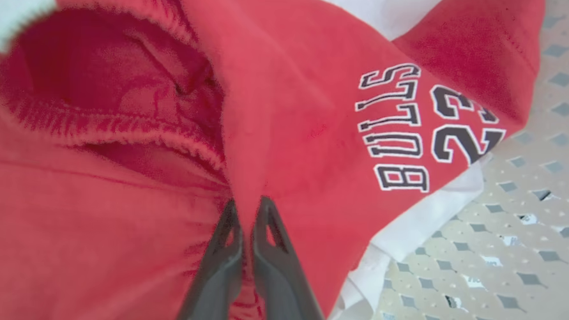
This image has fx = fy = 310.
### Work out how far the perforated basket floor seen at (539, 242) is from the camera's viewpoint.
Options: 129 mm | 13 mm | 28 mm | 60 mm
129 mm

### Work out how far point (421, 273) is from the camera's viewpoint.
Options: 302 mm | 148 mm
148 mm

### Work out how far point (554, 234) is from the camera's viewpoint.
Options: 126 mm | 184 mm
126 mm

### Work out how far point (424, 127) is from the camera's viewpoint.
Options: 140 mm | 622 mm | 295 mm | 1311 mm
140 mm

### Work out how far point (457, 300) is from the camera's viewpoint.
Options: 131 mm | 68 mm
131 mm

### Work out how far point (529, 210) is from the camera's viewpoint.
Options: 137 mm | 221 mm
137 mm

